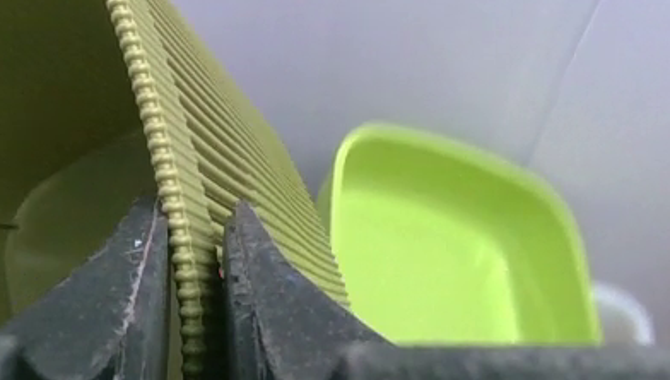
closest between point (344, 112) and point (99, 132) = point (99, 132)
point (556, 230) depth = 77.4cm
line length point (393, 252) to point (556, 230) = 16.2cm
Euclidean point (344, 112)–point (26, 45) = 54.8cm
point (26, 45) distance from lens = 22.7cm
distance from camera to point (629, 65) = 68.5cm
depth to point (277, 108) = 77.4cm
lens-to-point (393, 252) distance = 74.4cm
